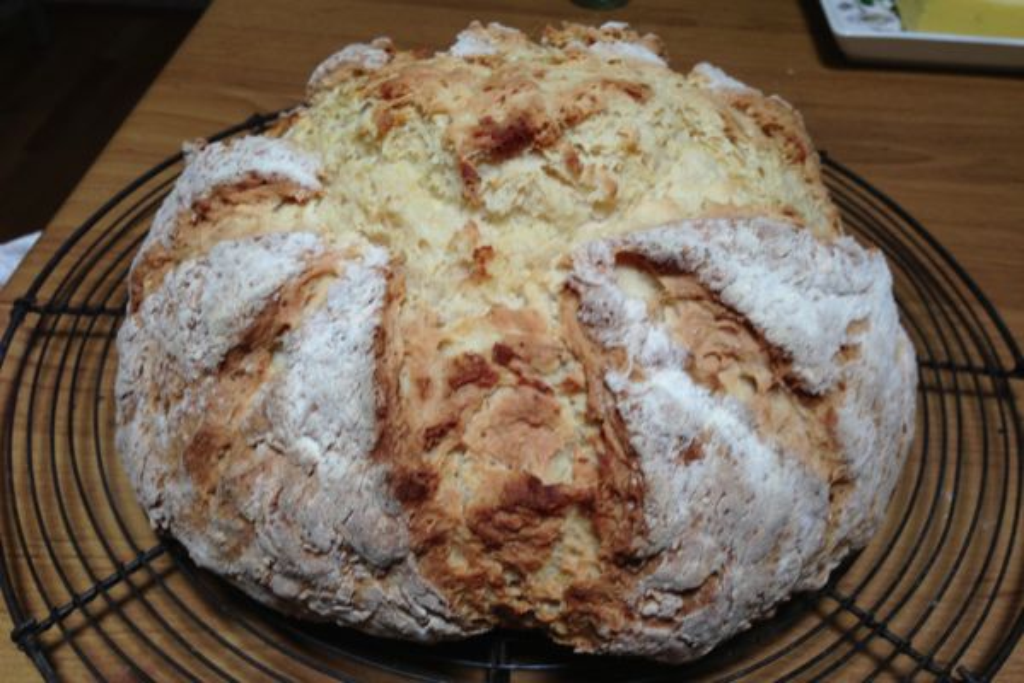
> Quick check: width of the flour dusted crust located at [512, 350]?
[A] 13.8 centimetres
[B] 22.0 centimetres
[B]
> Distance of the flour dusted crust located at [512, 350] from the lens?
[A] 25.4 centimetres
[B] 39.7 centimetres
[B]
